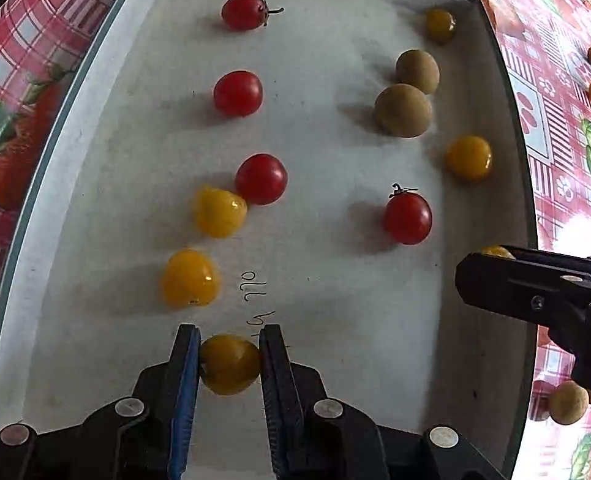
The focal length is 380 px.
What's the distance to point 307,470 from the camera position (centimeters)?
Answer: About 6.8 cm.
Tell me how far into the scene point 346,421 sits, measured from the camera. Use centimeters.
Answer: About 7.6 cm.
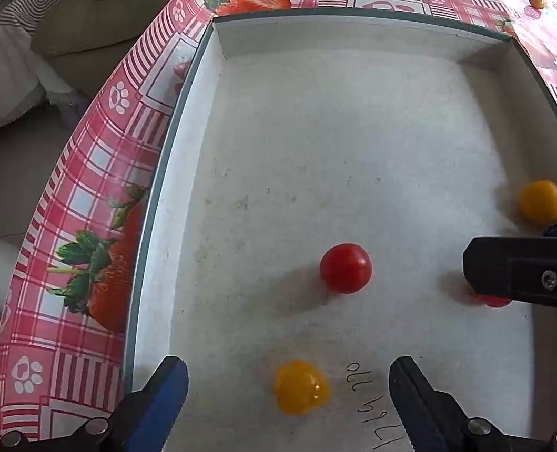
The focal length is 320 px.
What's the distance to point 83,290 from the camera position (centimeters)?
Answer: About 13.7 cm.
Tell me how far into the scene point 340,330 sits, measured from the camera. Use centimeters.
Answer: About 12.5 cm.
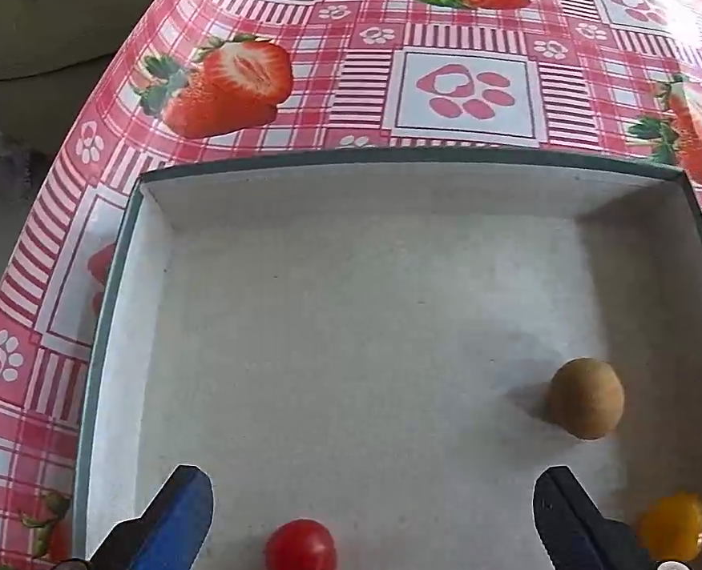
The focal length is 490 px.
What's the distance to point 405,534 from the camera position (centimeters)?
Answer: About 13.7 cm.
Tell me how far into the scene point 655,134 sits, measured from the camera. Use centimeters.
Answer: About 20.6 cm.
